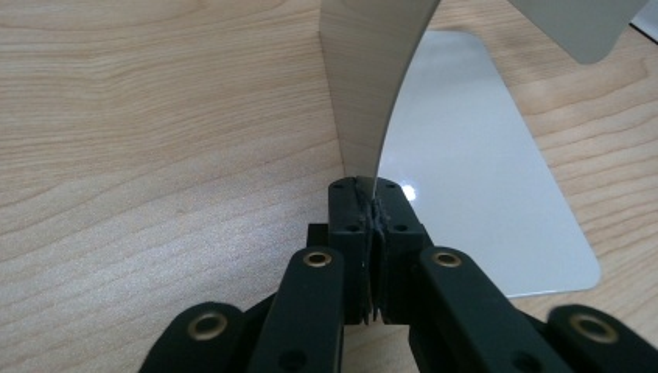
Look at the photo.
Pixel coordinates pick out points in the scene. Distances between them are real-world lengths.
(1) distance from the spot at pixel (x=53, y=179) to the spot at pixel (x=204, y=190)? Reply in plain English.
Solution: The distance is about 4.8 centimeters.
(2) Which one is closer to the lens, the spot at pixel (x=115, y=237) or the spot at pixel (x=196, y=17), in this image? Reply in plain English.
Solution: Pretty sure it's the spot at pixel (x=115, y=237).
(3) Camera-to-spot at pixel (x=199, y=95) range? Reply in plain English.
Solution: The camera is 13.6 centimeters from the spot at pixel (x=199, y=95).
(4) Work out how far the spot at pixel (x=360, y=114) is from the camera's viewpoint. Reply in plain English.
Solution: It's 9.4 centimeters away.
(5) Find the depth of the spot at pixel (x=53, y=179). Reply in plain English.
Solution: It's 10.9 centimeters away.
(6) So how far away from us is the spot at pixel (x=276, y=115) in this picture? Reply in plain English.
Solution: 13.6 centimeters, roughly.
